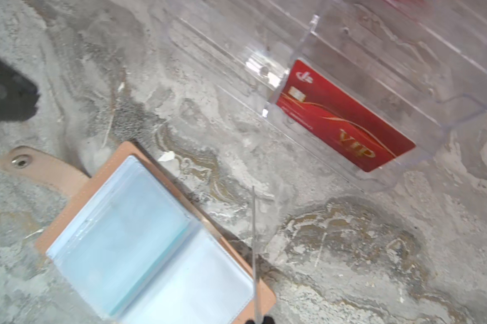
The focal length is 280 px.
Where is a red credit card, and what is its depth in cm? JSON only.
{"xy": [316, 103], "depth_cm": 18.4}
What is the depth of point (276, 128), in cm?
21.6
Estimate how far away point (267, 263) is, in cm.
21.6
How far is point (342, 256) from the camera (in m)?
0.22
